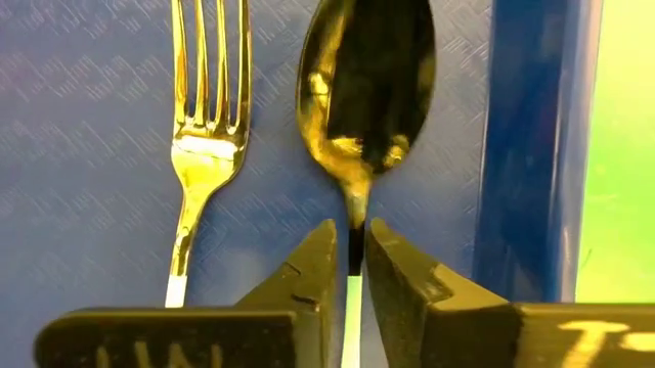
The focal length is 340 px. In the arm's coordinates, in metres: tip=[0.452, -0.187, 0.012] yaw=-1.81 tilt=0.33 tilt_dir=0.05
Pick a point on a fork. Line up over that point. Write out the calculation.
Fork: pixel (209, 158)
Where the gripper would land: (358, 236)
Offset right in the image ~ -0.053 m
Offset up in the image ~ 0.026 m
Image right, in the arm's axes = (cos(yaw), sin(yaw)) = (cos(-1.81), sin(-1.81)) = (-0.237, -0.972)
Image up, in the arm's axes = (-sin(yaw), cos(yaw)) = (0.972, -0.237)
Move = offset right * image right + offset up * image up = -0.053 * (-0.237, -0.972) + 0.026 * (0.972, -0.237) = (0.038, 0.045) m
New position = tip + move = (0.452, -0.187) + (0.038, 0.045) = (0.490, -0.142) m
Distance to move = sqrt(0.038**2 + 0.045**2) = 0.059 m
Lined up to begin with (within 0.02 m)? 0.059 >= 0.02, so no
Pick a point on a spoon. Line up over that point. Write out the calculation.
Spoon: pixel (366, 92)
Where the gripper would land: (358, 236)
Offset right in the image ~ 0.002 m
Offset up in the image ~ 0.048 m
Image right, in the arm's axes = (cos(yaw), sin(yaw)) = (cos(-1.81), sin(-1.81)) = (-0.237, -0.972)
Image up, in the arm's axes = (-sin(yaw), cos(yaw)) = (0.972, -0.237)
Move = offset right * image right + offset up * image up = 0.002 * (-0.237, -0.972) + 0.048 * (0.972, -0.237) = (0.046, -0.013) m
New position = tip + move = (0.452, -0.187) + (0.046, -0.013) = (0.498, -0.200) m
Distance to move = sqrt(0.046**2 + (-0.013)**2) = 0.048 m
Lined up to begin with (within 0.02 m)? 0.048 >= 0.02, so no
